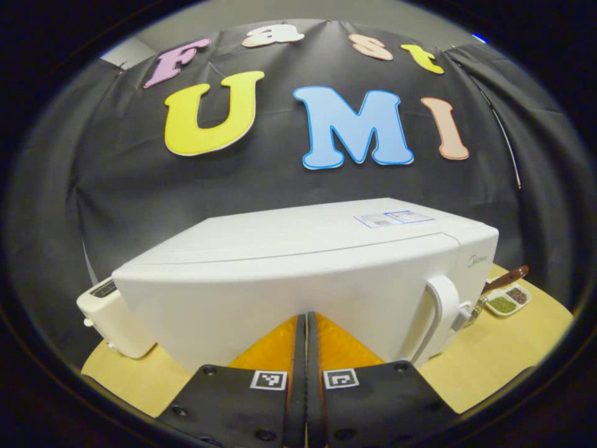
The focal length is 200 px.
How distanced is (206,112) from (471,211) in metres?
1.041

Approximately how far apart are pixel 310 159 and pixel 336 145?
96mm

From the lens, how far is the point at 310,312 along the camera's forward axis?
0.142 metres

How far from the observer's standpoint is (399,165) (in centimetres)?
55.9

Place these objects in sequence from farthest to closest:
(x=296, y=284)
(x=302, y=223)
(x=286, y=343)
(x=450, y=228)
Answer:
(x=302, y=223) > (x=450, y=228) > (x=296, y=284) > (x=286, y=343)

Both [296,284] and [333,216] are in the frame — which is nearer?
[296,284]

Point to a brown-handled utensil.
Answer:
[505, 279]

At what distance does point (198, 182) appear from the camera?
1.703 feet

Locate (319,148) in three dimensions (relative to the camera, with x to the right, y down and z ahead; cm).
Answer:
(6.0, -25.1, 54.1)

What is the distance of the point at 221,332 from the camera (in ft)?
0.492

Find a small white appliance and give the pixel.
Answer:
(113, 317)

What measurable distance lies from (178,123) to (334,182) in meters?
0.547

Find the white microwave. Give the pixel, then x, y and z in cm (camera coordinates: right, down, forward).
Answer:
(304, 261), at (0.4, 3.2, 14.5)

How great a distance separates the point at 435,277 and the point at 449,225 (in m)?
0.083

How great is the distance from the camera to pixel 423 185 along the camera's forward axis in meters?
0.566

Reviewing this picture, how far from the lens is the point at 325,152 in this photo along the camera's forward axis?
1.786 feet

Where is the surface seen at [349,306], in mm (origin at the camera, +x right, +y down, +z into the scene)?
(41, 76, 145)

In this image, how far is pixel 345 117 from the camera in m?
0.528

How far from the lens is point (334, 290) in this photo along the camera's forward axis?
5.49 inches

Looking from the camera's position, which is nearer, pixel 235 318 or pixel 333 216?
pixel 235 318
